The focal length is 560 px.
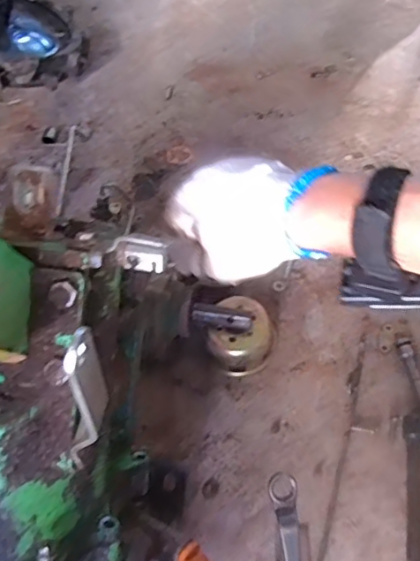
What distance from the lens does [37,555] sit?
1.322 feet

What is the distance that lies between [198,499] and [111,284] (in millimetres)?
361

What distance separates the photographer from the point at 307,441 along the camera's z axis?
0.709 meters

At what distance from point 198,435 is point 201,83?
722 millimetres

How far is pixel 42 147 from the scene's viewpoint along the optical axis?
102.6 centimetres

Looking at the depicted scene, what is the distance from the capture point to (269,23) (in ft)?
4.198

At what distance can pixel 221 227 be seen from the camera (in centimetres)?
40.4

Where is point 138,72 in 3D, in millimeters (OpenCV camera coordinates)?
(-151, -443, 1161)

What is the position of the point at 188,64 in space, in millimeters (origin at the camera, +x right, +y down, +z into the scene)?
(-48, -465, 1170)

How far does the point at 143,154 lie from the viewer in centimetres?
101.3

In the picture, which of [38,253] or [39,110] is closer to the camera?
[38,253]

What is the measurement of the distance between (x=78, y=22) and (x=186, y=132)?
1.484 ft

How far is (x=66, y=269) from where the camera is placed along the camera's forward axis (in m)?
0.373

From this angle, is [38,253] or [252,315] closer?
[38,253]

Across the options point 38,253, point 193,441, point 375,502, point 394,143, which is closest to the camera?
point 38,253

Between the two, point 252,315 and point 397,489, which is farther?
point 252,315

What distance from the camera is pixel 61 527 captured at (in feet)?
1.408

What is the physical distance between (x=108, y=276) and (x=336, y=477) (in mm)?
416

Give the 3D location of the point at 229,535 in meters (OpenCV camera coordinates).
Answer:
(0.024, 0.282, 0.656)

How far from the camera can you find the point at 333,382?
0.744 m

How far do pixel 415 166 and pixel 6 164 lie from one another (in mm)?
740

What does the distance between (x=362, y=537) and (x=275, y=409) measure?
174 mm

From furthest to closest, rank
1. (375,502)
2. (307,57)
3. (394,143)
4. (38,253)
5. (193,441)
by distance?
(307,57)
(394,143)
(193,441)
(375,502)
(38,253)
